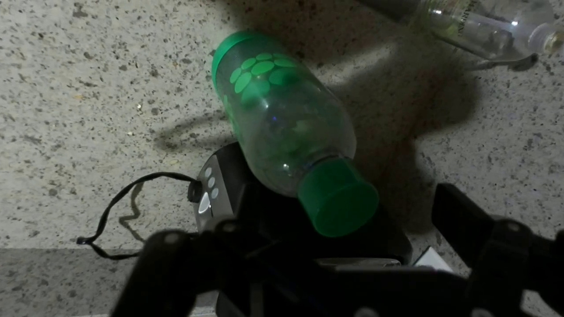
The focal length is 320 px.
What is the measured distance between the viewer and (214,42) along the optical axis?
352mm

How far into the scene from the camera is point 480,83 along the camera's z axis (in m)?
0.45

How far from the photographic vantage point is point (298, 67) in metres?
0.26

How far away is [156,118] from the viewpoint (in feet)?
1.25

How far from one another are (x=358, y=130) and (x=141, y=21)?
326mm

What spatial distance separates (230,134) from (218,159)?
0.147 feet

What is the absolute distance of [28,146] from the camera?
1.148 ft

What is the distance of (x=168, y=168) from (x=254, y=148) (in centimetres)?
24.3

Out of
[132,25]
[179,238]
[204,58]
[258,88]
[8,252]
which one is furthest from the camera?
[8,252]

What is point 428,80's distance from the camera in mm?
487

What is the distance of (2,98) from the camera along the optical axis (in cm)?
31.6

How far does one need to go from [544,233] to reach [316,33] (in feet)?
1.14

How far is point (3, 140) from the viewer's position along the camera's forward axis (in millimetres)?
338

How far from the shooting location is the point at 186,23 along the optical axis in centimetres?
33.2

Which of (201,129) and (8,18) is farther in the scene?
(201,129)

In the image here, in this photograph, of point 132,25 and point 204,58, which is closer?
point 132,25

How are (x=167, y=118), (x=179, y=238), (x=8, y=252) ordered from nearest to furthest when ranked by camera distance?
(x=179, y=238) < (x=167, y=118) < (x=8, y=252)

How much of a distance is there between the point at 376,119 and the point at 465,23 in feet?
0.57

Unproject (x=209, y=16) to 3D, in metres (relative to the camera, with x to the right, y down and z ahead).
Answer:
(-0.077, -0.148, 0.336)

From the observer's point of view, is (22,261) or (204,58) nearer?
(204,58)

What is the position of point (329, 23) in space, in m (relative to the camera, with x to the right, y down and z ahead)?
(0.054, -0.161, 0.385)

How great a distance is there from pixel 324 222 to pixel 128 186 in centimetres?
29.7

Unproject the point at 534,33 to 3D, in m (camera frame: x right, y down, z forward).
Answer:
(0.246, -0.124, 0.319)
